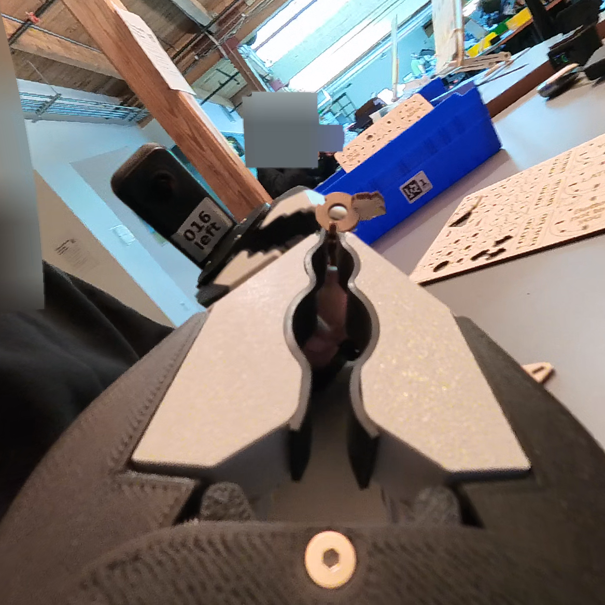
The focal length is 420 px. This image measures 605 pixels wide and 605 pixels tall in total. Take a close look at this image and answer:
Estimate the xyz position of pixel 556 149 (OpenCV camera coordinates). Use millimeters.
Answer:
(275, -165, 417)

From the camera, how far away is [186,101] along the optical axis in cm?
194.4

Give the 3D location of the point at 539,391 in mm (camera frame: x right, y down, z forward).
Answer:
(44, 16, 75)

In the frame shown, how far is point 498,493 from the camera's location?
61 millimetres

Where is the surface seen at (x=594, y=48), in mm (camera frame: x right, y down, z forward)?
(478, -415, 615)

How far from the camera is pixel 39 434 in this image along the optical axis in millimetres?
275

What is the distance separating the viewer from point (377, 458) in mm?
73

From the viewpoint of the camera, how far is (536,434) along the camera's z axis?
6.8 centimetres

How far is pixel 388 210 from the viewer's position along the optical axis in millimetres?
585

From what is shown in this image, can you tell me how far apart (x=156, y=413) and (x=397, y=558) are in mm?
45

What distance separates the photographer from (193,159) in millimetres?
2029

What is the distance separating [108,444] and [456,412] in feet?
0.189

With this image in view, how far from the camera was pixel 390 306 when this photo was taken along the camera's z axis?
96 mm

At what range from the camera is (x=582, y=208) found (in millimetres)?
282

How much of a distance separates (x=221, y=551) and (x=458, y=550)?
0.094 feet
